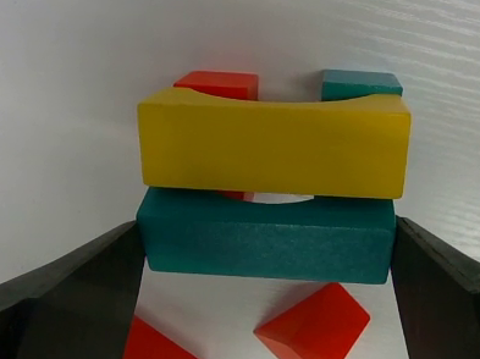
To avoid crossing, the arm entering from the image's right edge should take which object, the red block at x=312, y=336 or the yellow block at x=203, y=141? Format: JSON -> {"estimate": "the red block"}
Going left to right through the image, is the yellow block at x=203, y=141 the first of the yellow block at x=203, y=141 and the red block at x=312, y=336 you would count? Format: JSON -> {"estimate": "yes"}
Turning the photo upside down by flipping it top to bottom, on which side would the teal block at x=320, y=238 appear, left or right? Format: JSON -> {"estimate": "right"}
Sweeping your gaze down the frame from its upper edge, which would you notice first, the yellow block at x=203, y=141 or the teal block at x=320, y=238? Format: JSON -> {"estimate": "the yellow block"}
